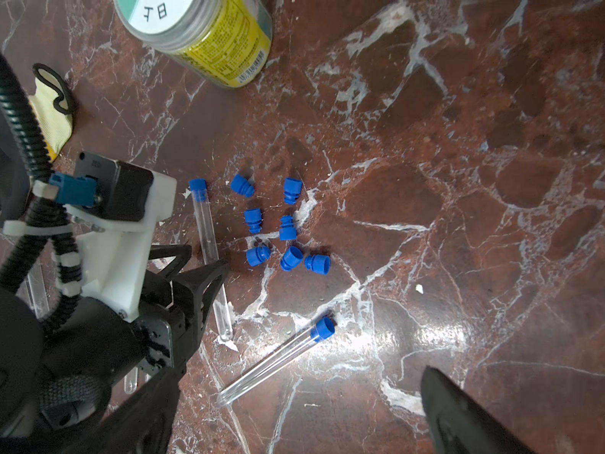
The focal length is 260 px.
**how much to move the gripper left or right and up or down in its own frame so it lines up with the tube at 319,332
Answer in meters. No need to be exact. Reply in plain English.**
It's 0.02 m to the right and 0.09 m down.

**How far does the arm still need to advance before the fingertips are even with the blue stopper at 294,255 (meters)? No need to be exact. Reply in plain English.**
The blue stopper at 294,255 is 0.13 m ahead.

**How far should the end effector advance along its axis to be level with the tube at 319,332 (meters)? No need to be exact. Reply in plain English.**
About 0.11 m.

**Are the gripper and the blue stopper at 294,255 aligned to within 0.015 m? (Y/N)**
N.

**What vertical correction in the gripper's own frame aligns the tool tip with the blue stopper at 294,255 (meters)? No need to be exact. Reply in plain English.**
You'd move 0.03 m down.

